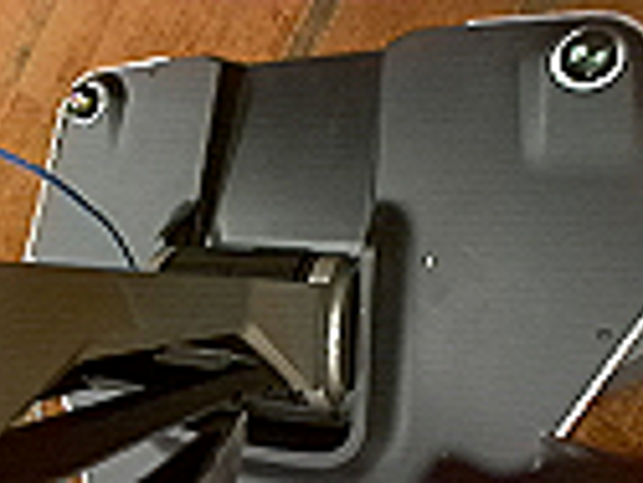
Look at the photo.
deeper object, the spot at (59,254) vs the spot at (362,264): The spot at (59,254)
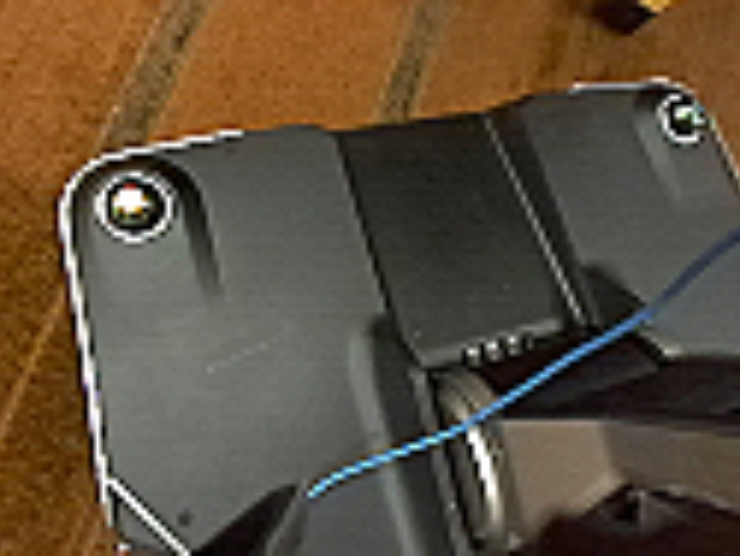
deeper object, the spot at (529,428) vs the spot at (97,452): The spot at (97,452)
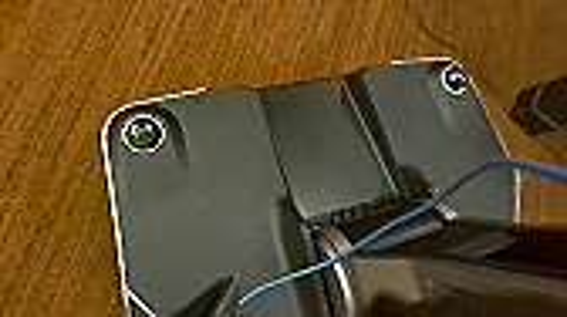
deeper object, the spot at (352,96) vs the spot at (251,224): The spot at (352,96)
